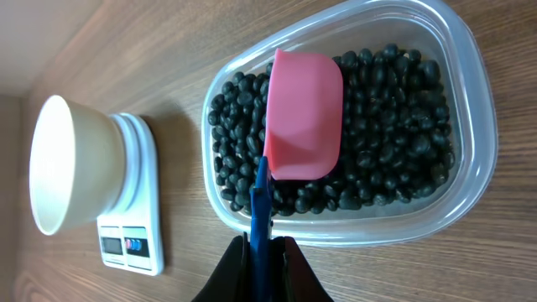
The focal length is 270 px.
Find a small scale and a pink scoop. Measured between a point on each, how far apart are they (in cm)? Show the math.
Small scale: at (127, 226), depth ≈ 36.4 cm
Pink scoop: at (304, 103), depth ≈ 13.6 cm
Offset in the image plane ≈ 24.0 cm
Depth offset = 36.4 - 13.6 = 22.8 cm
Distance = sqrt(offset in the image plane^2 + depth offset^2) = sqrt(24.0^2 + 22.8^2) = 33.1 cm
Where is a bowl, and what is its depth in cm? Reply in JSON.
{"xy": [361, 23], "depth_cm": 13.7}
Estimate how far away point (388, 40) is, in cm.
14.5
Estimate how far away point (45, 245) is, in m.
0.663
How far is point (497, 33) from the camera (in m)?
0.154
